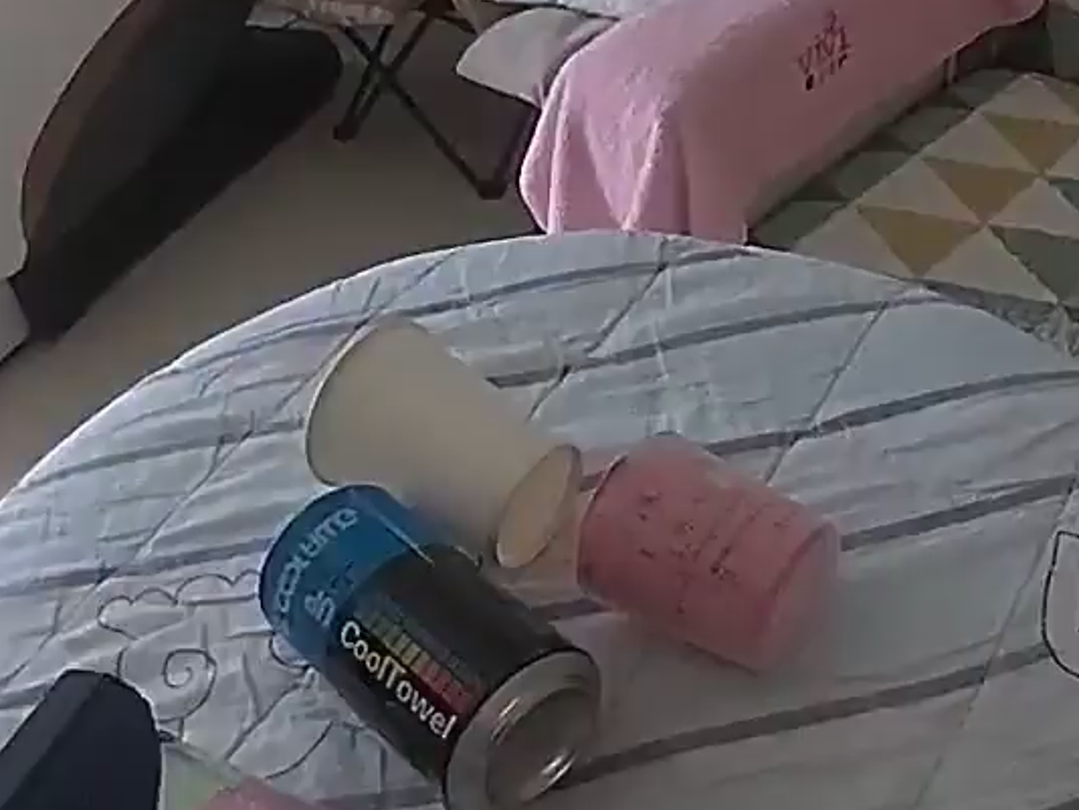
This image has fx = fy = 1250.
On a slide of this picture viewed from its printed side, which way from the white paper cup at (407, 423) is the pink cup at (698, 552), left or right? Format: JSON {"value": "right"}
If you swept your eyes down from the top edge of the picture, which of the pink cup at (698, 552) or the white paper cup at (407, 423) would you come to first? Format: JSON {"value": "the white paper cup"}
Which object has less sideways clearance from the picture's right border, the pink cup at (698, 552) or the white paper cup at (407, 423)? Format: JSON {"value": "the pink cup"}
